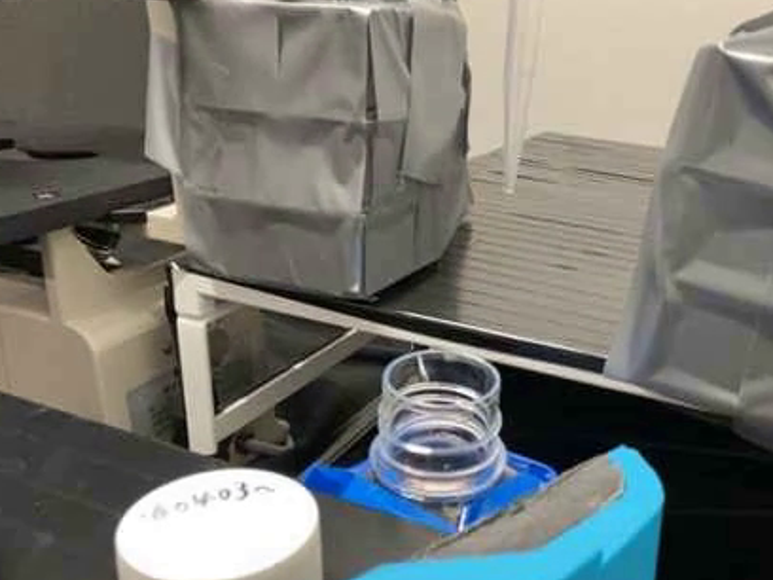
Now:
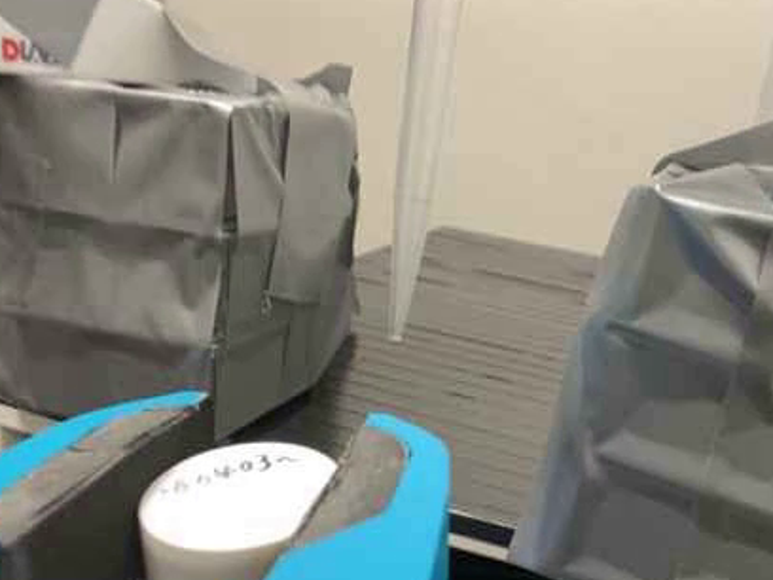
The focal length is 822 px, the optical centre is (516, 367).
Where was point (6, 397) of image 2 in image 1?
[204, 267]
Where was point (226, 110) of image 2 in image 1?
[365, 14]
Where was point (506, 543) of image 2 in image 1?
[601, 368]
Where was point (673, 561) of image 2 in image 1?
[740, 368]
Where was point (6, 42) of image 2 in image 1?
out of view
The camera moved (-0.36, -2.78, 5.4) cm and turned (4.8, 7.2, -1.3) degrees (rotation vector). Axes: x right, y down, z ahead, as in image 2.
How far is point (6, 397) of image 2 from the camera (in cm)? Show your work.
In image 1: (204, 267)
Lens distortion: too large to triangulate
Depth by eye ~ 29.4 cm
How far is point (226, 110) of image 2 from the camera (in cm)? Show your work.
In image 1: (365, 14)
Lens distortion: small
With the camera's turn undone = (365, 14) rotated by (-4.8, -7.2, 1.3) degrees = (269, 79)
Parallax in x = 269 - 226 = 43 px
Pixels from centre = 269 - 516 = -247 px
Depth = (focal length * move right - pixels from centre * move ahead) / parallax = (822 * (-0.36) - (-247) * 5.4) / 43 = (-295.92 - (-1333.8)) / 43 = 1037.88 / 43 = 24.1 cm
